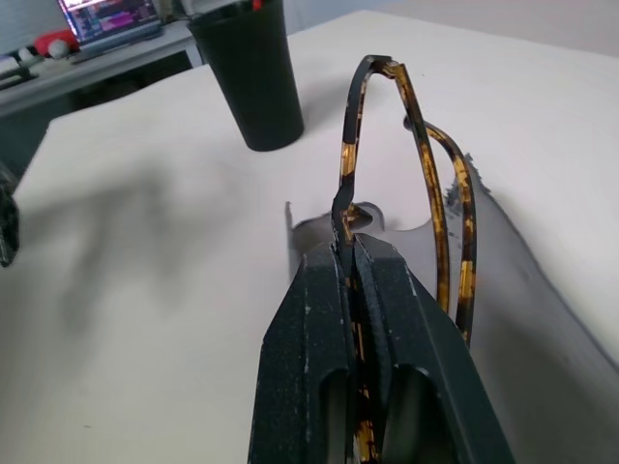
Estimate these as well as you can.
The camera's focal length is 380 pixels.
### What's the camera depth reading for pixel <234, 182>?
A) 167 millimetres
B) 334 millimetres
B

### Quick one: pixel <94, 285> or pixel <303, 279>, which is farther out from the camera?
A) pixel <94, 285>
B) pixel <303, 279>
A

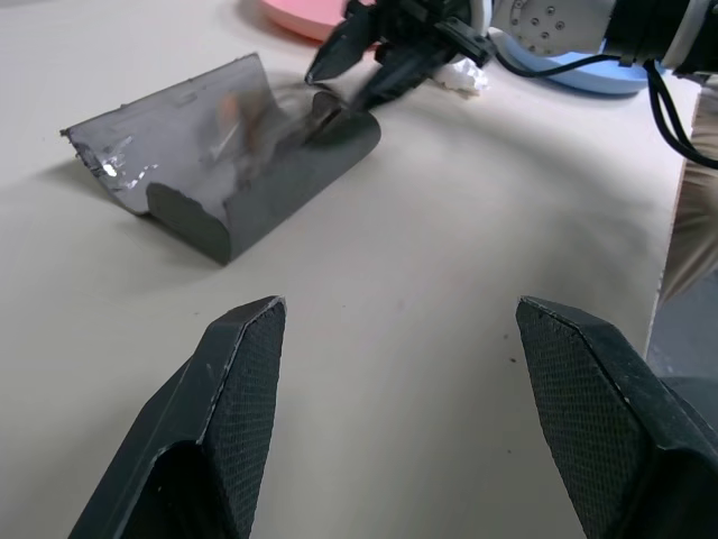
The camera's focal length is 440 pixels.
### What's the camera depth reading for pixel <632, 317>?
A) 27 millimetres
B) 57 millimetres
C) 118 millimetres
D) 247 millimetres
D

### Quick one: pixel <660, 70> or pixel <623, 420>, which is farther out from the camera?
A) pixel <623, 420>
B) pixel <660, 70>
B

